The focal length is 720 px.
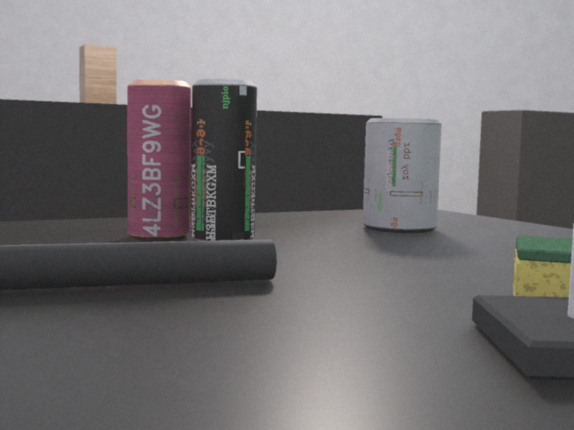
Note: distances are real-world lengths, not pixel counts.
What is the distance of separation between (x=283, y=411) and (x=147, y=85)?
40.5 centimetres

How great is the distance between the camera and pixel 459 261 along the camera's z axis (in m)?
0.533

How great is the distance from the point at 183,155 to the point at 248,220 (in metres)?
0.080

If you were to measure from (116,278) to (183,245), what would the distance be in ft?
0.140

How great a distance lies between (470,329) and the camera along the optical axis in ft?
1.118

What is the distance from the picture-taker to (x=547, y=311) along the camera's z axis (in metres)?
0.316

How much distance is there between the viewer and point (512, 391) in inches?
10.09

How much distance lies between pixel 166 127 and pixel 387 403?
39.5cm

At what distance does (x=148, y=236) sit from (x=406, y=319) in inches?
11.79

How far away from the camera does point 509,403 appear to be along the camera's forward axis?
0.804 ft

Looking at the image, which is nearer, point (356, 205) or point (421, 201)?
point (421, 201)

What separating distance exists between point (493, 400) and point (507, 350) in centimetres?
5.0

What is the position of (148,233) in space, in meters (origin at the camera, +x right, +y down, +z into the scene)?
(-0.115, 0.015, 0.596)

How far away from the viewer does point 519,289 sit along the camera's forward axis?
37.4 centimetres

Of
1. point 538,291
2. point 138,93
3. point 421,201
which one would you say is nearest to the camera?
point 538,291

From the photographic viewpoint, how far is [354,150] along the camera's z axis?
3.434 ft

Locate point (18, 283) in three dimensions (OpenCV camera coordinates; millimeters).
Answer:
(-147, 38, 393)

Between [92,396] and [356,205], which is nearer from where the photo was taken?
[92,396]

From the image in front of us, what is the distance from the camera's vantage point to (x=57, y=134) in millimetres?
843

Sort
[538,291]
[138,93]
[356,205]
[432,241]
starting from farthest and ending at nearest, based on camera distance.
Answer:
[356,205] → [432,241] → [138,93] → [538,291]

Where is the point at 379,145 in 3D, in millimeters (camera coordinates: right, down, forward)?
(89, -67, 690)

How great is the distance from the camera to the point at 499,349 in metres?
0.309

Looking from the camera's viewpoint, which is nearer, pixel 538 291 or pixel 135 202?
pixel 538 291
